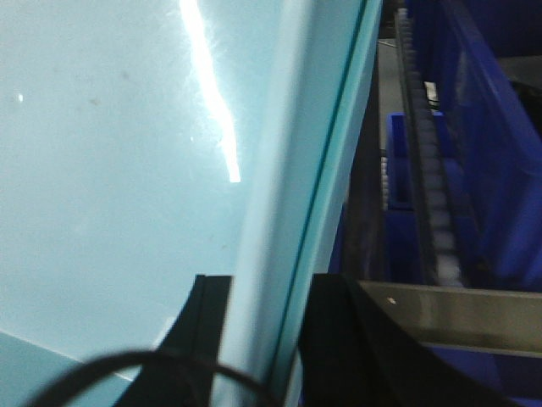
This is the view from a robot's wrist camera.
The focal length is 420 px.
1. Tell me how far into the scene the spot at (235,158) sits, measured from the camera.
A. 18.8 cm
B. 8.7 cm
A
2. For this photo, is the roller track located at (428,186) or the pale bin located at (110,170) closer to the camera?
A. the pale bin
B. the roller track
A
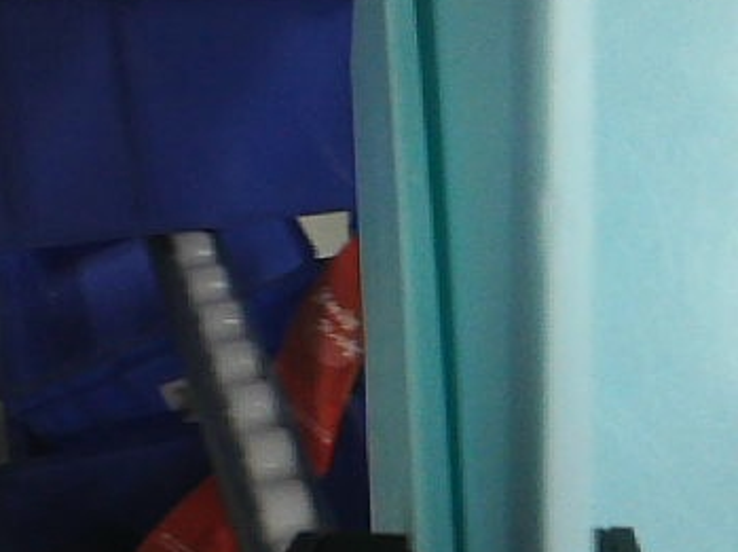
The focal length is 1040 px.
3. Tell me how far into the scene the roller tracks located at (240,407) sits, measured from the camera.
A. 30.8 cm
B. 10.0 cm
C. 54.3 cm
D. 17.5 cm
C
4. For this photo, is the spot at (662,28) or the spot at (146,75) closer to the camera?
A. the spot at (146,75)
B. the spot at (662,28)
B
